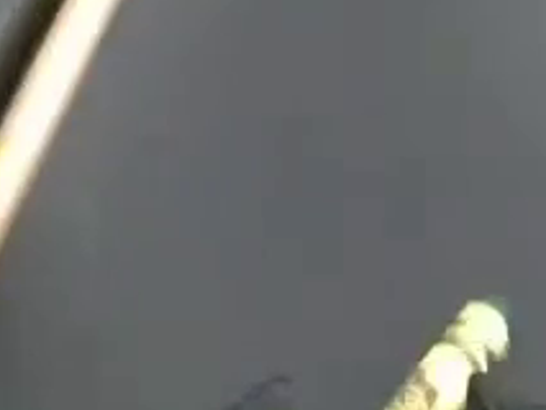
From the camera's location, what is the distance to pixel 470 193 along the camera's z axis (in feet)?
0.549

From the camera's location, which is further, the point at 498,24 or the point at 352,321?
the point at 498,24

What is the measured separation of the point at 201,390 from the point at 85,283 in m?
0.032

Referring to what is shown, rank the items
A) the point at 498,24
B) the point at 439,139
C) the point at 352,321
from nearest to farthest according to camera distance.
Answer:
1. the point at 352,321
2. the point at 439,139
3. the point at 498,24

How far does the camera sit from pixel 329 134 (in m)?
0.179

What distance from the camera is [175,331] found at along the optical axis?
0.494 ft

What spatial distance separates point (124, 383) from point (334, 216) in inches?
2.04

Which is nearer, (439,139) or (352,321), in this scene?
(352,321)

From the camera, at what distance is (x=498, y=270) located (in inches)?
6.13

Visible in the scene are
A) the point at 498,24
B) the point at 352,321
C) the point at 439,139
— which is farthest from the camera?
the point at 498,24

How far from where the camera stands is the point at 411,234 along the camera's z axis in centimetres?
16.2

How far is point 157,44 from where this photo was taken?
7.79 inches

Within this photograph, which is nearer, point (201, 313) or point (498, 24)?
point (201, 313)

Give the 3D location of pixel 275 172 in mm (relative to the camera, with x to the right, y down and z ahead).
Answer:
(1, -6, 173)

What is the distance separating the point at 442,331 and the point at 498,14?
8.8 cm

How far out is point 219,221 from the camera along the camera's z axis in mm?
166

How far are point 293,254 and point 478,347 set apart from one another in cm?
4.0

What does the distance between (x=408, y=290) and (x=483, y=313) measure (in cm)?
1.6

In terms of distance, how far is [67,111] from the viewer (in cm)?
18.6

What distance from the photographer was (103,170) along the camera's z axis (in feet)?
0.574

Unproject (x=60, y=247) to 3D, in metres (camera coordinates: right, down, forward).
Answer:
(-0.041, 0.008, 0.163)

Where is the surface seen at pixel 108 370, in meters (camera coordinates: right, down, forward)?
(-0.029, 0.029, 0.146)
